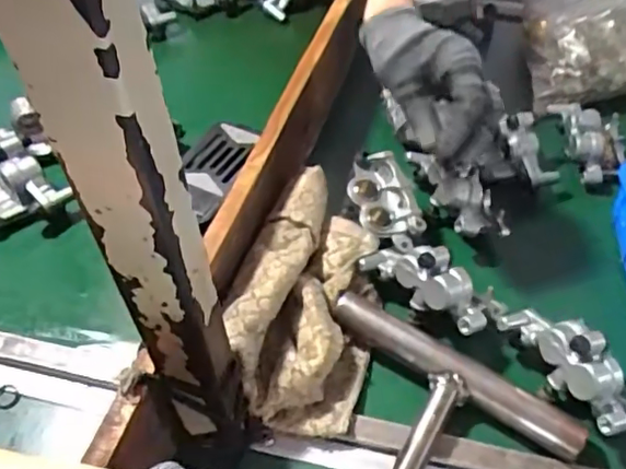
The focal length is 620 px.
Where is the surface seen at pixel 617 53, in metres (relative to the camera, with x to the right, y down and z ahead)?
(0.350, -0.209, 0.671)

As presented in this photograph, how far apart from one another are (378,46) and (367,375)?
0.856 ft

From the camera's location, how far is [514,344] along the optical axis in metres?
0.49

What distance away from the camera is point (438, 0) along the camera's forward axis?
2.506 feet

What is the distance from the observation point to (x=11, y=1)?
0.668 feet

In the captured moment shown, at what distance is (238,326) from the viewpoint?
431 millimetres

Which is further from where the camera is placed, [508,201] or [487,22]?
[487,22]

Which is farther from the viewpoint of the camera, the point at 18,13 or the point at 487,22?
the point at 487,22

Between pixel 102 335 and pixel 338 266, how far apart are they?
19.6 centimetres

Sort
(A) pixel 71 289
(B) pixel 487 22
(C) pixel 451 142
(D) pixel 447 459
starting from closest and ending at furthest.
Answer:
(D) pixel 447 459 < (C) pixel 451 142 < (A) pixel 71 289 < (B) pixel 487 22

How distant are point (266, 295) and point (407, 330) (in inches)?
4.58

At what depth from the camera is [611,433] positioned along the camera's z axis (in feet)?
1.40

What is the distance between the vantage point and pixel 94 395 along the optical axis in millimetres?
502

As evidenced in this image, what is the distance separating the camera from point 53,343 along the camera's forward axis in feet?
1.72

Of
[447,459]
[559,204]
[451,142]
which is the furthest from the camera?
[559,204]

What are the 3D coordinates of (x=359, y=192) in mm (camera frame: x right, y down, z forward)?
(45, -39, 581)

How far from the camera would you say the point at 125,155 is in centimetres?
24.8

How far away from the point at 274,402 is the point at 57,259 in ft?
0.84

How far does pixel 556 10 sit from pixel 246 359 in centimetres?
55.4

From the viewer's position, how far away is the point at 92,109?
0.23m

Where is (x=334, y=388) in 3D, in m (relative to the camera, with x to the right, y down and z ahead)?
(0.018, 0.115, 0.476)

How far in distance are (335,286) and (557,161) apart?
1.013ft

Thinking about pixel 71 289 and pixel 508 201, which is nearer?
pixel 71 289
